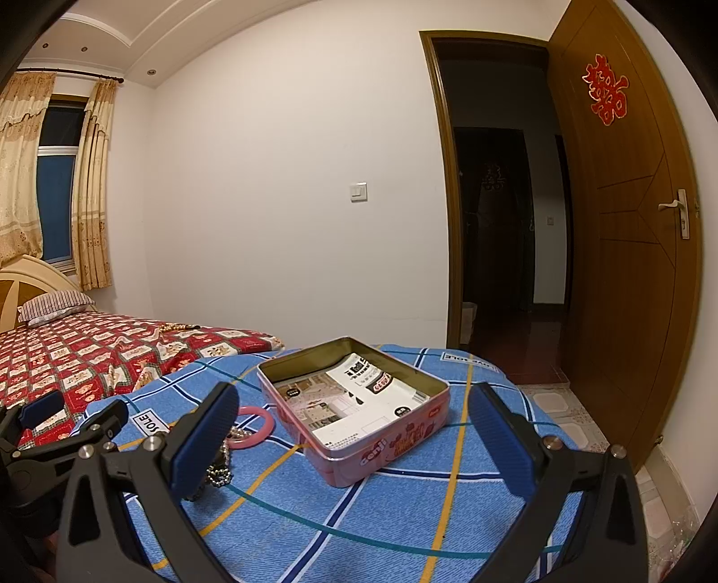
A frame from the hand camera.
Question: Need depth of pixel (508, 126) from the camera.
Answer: 2.15 metres

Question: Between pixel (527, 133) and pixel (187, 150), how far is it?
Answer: 3.27 metres

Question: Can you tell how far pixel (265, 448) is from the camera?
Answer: 0.24 metres

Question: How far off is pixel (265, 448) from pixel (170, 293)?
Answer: 2.07 metres

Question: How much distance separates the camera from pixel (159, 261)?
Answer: 1.78 metres

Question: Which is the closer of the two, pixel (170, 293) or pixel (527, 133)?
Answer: pixel (170, 293)

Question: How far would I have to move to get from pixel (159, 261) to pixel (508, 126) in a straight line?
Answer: 3.63 metres

